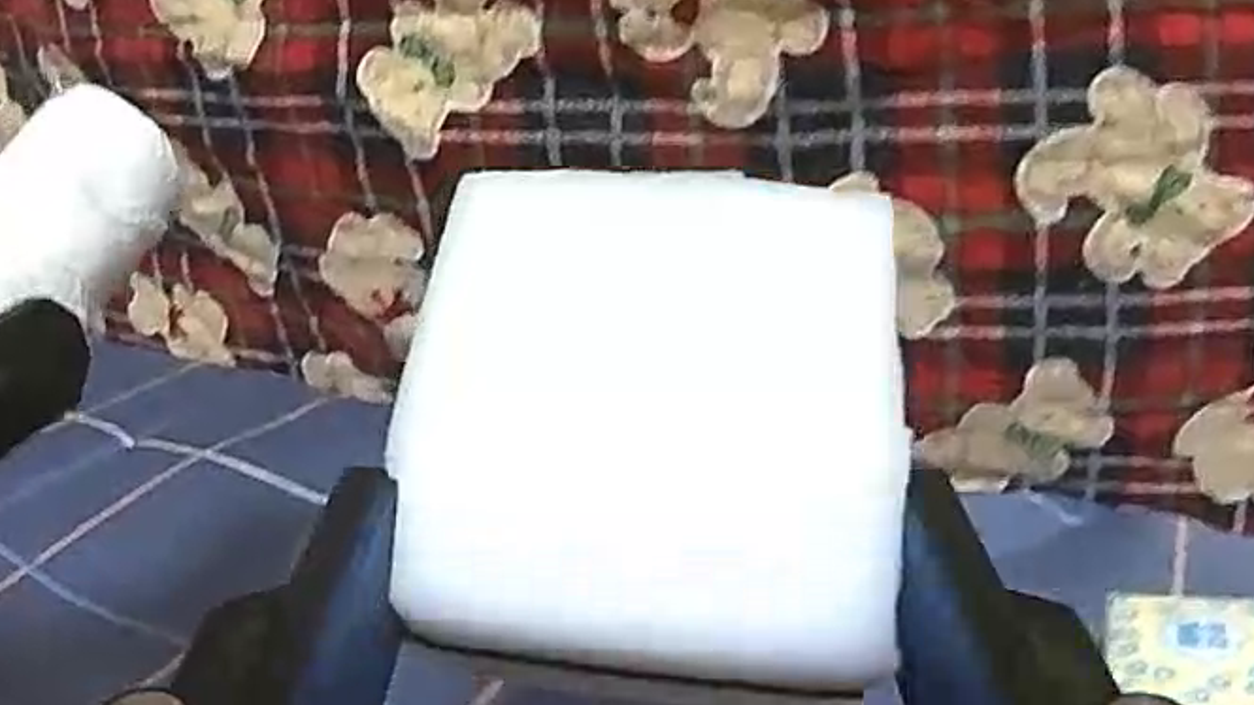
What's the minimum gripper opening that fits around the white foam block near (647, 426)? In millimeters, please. Something like 54 millimeters.
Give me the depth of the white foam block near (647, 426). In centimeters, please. 11.6 centimeters from the camera.
